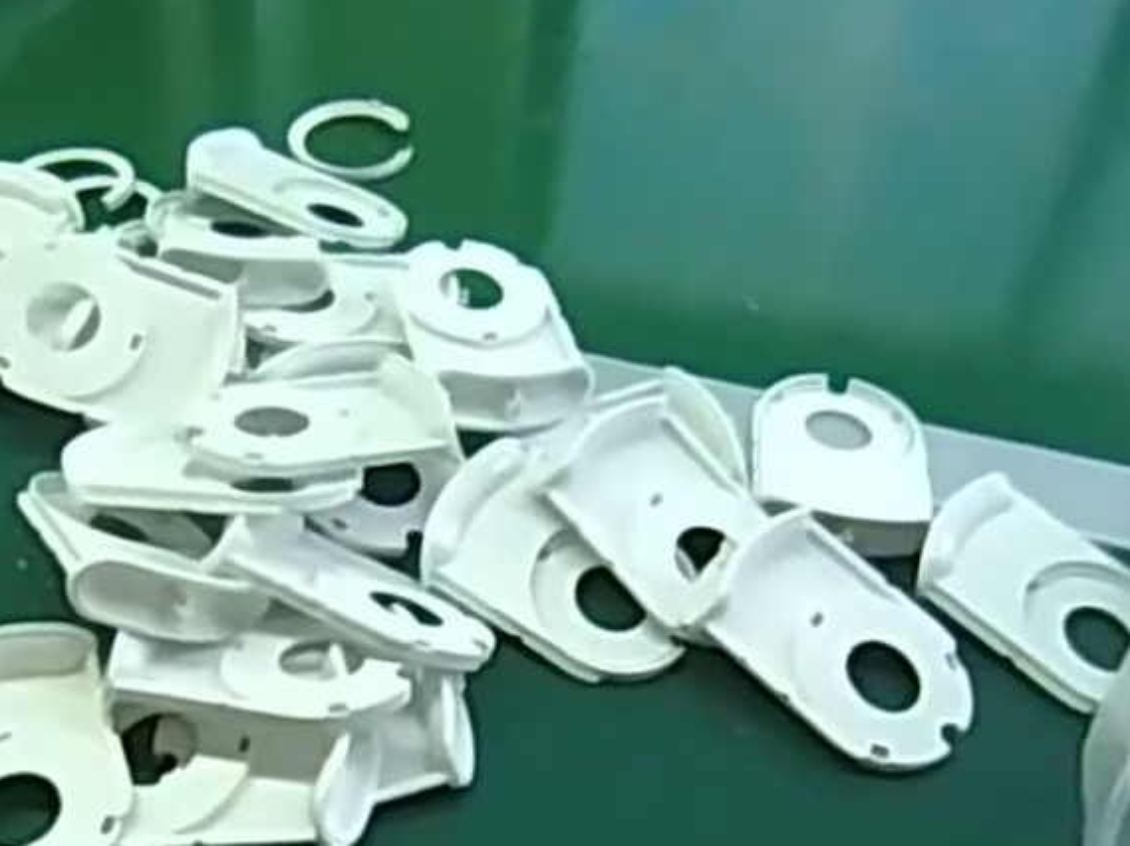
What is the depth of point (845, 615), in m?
0.46
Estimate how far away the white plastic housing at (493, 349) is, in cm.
55.7
